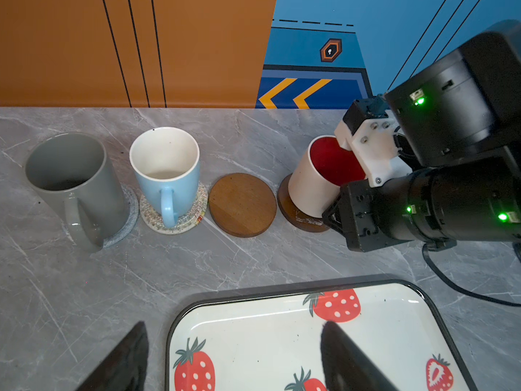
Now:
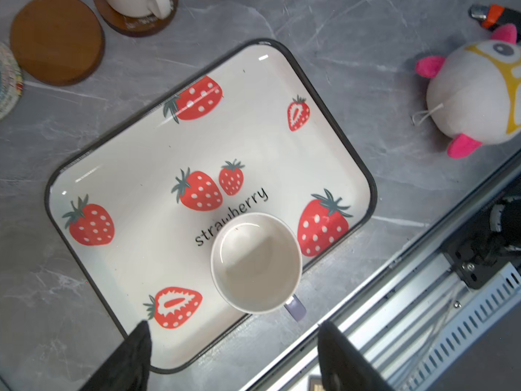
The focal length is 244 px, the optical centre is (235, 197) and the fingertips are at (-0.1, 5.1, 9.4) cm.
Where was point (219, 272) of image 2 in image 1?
out of view
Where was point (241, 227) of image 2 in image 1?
out of view
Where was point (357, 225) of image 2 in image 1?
out of view
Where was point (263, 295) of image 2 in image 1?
out of view
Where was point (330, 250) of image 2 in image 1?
out of view
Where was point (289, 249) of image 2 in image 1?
out of view
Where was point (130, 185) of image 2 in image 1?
[247, 356]
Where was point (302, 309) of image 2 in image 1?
out of view
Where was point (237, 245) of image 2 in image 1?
out of view
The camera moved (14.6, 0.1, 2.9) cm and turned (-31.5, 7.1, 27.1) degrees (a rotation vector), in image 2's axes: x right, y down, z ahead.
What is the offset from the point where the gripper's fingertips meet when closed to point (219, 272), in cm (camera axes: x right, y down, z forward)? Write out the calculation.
In image 1: out of view, so can't triangulate
Estimated depth ≈ 24.9 cm
Right of the camera ≈ -1.7 cm
Down from the camera ≈ 7.2 cm
From the fingertips = (right, down, depth) - fingertips = (-1.7, 7.2, 24.9) - (-0.1, 5.1, 9.4) = (-1.6, 2.1, 15.5) cm
Between the fingers? no
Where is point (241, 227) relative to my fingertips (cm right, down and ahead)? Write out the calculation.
In image 1: out of view, so can't triangulate
Estimated depth ≈ 30.4 cm
Right of the camera ≈ 0.7 cm
Down from the camera ≈ 3.5 cm
From the fingertips = (right, down, depth) - fingertips = (0.7, 3.5, 30.4) - (-0.1, 5.1, 9.4) = (0.8, -1.6, 21.0) cm
Between the fingers? no
